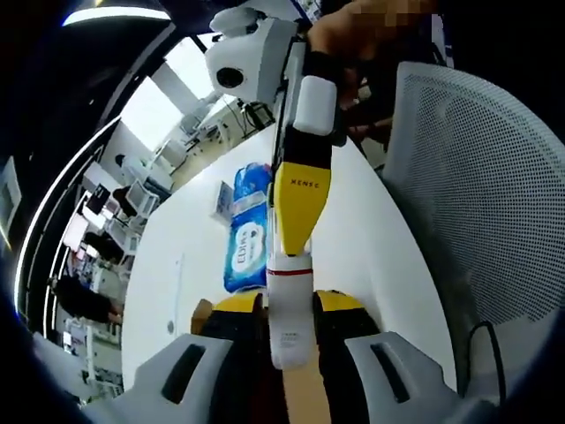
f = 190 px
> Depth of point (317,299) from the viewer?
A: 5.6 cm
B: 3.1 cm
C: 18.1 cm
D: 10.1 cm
D
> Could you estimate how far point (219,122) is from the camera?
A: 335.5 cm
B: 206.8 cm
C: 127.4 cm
B
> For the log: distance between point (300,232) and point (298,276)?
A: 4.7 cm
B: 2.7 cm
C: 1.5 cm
B
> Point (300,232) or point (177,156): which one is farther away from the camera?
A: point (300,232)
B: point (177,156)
B
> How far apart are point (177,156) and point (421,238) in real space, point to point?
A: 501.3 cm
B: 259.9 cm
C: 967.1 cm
A
